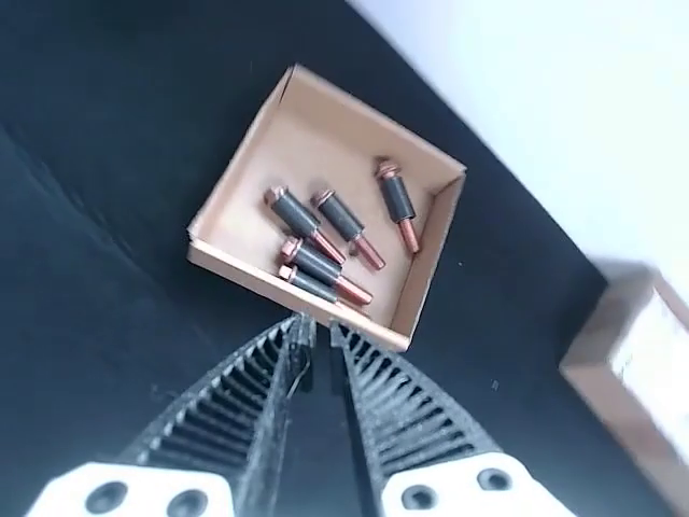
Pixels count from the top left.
which is deeper point (504, 403) or point (505, 185)
A: point (504, 403) B: point (505, 185)
B
Calculate the distance from point (505, 185) to the blurred box at (634, 355).
A: 298 mm B: 178 mm C: 501 mm
B
What's the distance from my viewpoint to point (592, 303)?
A: 2162 mm B: 204 mm C: 448 mm D: 984 mm
C
Is point (392, 441) or the blurred box at (634, 355) the nearer one?
A: point (392, 441) B: the blurred box at (634, 355)
A
Which is the more distant of point (629, 313) and point (183, 176)?
A: point (183, 176) B: point (629, 313)
B
Tell me how far into the scene point (66, 85) sits, measured from the camera.
A: 159 mm B: 325 mm
B
How much is the distance from point (504, 403) to point (183, 176)?
A: 297 mm B: 648 mm
A
